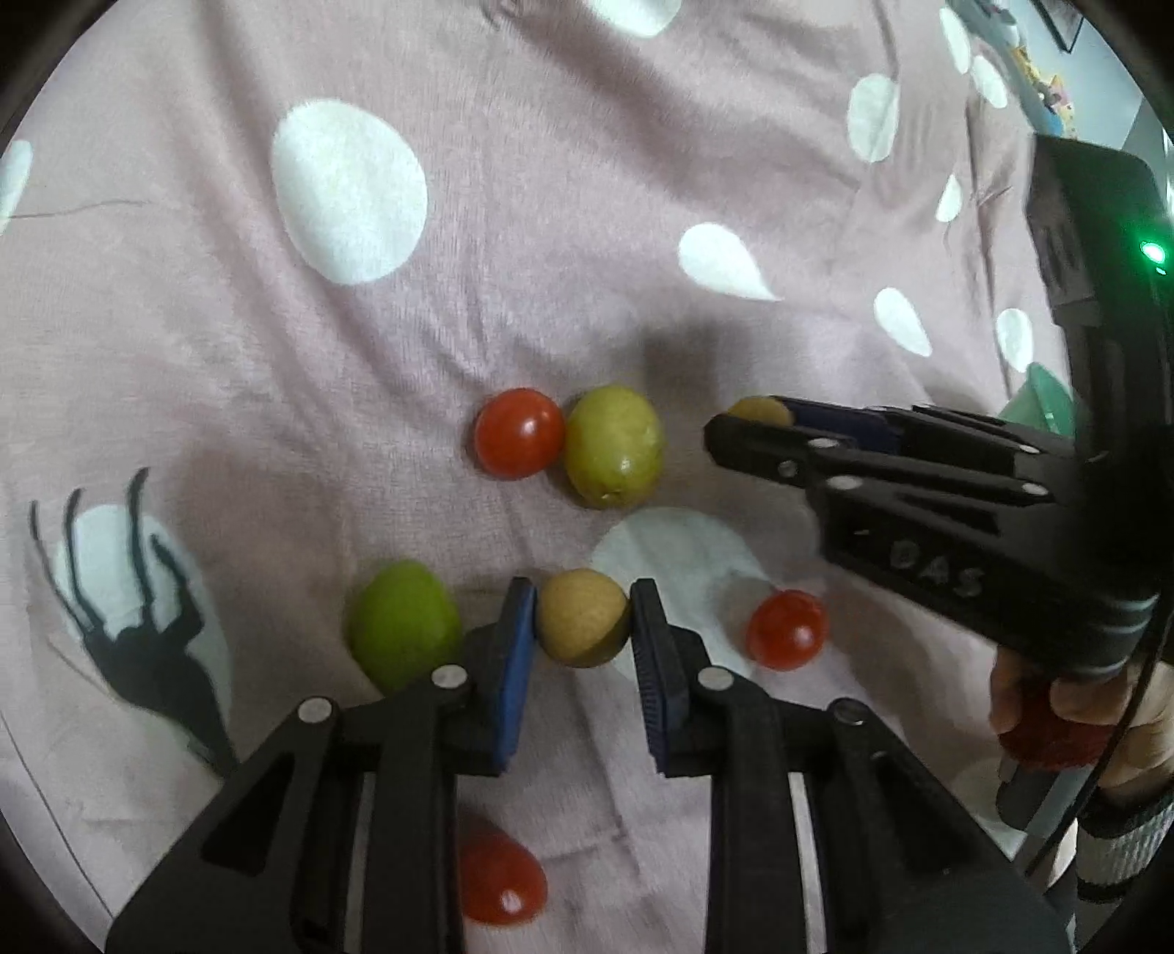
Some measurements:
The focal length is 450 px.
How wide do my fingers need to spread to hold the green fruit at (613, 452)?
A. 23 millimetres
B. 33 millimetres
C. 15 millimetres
B. 33 millimetres

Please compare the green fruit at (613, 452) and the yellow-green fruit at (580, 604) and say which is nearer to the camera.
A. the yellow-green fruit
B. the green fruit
A. the yellow-green fruit

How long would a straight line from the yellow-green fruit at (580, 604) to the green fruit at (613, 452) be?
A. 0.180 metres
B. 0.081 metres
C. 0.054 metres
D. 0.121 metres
C. 0.054 metres

